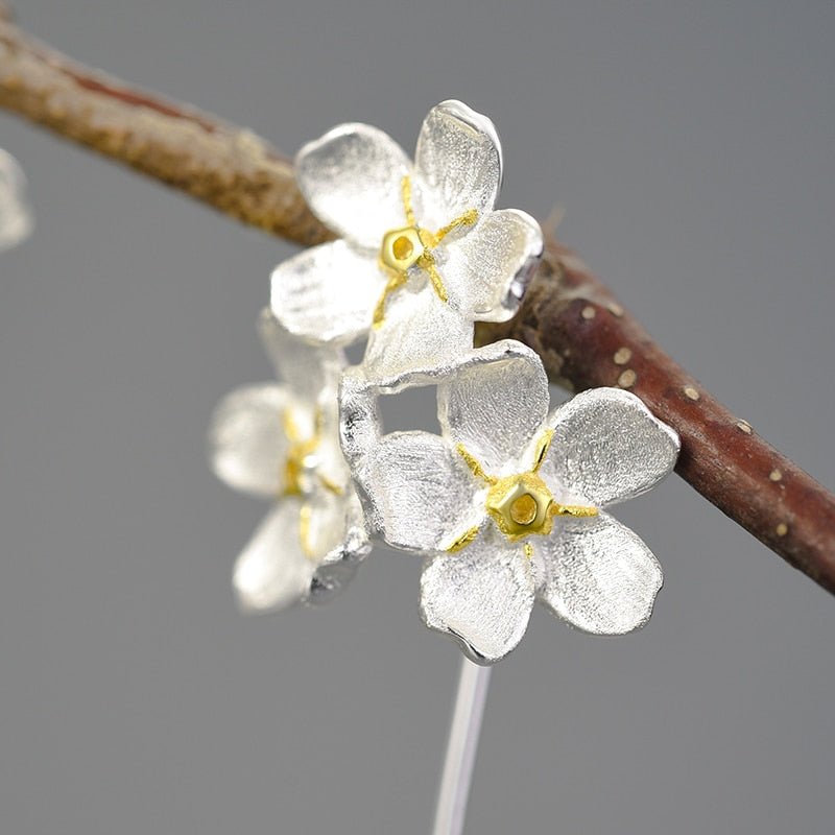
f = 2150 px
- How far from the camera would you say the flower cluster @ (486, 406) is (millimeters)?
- Somewhere near 70 mm.
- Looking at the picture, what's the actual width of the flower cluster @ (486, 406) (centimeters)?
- I'd put it at 1.3 cm.
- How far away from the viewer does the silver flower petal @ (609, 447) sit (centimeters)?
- About 6.9 cm.
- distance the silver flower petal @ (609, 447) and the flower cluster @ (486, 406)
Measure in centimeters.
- My estimate is 0.4 cm.
